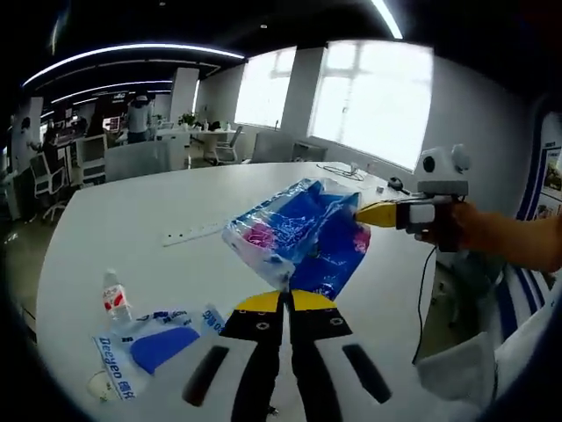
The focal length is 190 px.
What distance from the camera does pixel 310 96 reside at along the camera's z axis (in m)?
2.580

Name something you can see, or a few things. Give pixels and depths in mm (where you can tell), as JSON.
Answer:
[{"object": "small water bottle", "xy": [112, 294]}, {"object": "flat tissue packet", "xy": [145, 343]}, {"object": "white table", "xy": [132, 211], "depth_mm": 468}, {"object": "white power strip", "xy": [189, 233], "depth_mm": 455}]

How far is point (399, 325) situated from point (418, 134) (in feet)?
7.407

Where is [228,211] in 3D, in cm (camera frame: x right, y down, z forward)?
(-19.2, 0.8, 60.1)

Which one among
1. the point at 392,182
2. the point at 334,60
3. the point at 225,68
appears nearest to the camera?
the point at 392,182

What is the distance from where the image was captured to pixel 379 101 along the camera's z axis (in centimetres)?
190.9

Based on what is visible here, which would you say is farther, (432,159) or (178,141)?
(178,141)

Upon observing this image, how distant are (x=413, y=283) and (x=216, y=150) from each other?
2.853 meters

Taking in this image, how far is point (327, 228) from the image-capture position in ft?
0.551

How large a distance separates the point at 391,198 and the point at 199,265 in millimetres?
1227

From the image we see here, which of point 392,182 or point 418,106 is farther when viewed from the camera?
point 418,106

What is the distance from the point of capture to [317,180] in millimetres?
211

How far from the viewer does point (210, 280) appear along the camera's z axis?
33.7 cm

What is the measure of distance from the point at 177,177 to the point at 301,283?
35.29 inches

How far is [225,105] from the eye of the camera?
4439 mm

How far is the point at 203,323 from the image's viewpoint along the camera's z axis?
221mm

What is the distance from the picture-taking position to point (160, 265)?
1.079 feet

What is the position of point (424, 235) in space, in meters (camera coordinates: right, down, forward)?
(0.201, 0.038, 0.211)
